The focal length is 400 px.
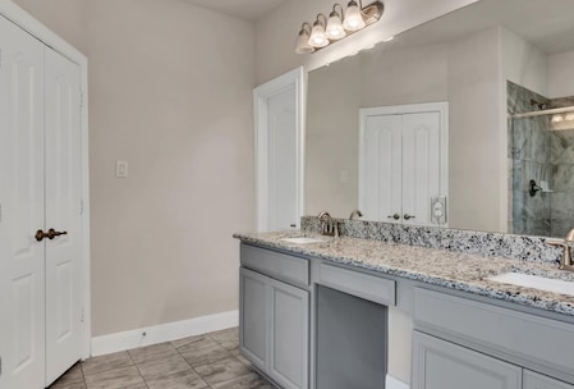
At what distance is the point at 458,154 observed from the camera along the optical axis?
5.96 ft

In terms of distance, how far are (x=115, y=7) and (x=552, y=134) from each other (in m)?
2.95

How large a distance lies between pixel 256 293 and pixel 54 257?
124cm

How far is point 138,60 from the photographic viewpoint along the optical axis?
3086mm

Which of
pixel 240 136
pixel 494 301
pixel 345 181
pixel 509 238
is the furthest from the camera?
pixel 240 136

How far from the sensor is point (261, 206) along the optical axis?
3481 mm

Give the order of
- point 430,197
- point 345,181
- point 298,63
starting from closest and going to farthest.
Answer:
1. point 430,197
2. point 345,181
3. point 298,63

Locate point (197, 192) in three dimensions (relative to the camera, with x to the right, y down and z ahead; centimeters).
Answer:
(-72, -1, 333)

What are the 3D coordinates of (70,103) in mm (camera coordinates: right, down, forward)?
(-1380, -587, 2691)

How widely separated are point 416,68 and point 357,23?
528 mm

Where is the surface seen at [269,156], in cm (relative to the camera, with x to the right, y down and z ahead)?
(-15, -33, 347)

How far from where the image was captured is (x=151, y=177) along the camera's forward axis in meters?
3.13

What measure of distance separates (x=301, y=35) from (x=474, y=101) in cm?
142

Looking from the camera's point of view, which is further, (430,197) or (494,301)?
(430,197)

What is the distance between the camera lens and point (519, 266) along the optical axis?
143cm

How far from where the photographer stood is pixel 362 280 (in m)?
1.60

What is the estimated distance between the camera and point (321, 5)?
2.73 m

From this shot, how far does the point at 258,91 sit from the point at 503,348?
9.41 feet

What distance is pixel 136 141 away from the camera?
3.07 metres

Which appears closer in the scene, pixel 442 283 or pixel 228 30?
pixel 442 283

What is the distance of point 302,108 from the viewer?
2.91 m

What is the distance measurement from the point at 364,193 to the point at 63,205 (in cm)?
187

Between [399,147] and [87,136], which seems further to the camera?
[87,136]
